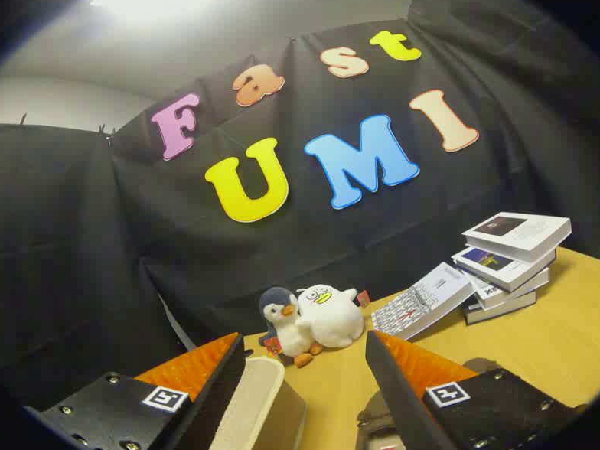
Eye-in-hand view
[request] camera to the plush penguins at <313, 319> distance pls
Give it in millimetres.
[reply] 560
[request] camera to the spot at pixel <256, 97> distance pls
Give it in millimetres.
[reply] 903
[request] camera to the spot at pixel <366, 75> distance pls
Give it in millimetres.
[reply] 810
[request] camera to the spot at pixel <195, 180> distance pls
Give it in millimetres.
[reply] 956
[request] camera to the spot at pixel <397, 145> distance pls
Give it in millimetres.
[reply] 815
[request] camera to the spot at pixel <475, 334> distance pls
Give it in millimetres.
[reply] 358
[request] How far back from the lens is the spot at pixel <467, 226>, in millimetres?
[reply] 776
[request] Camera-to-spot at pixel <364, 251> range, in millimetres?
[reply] 864
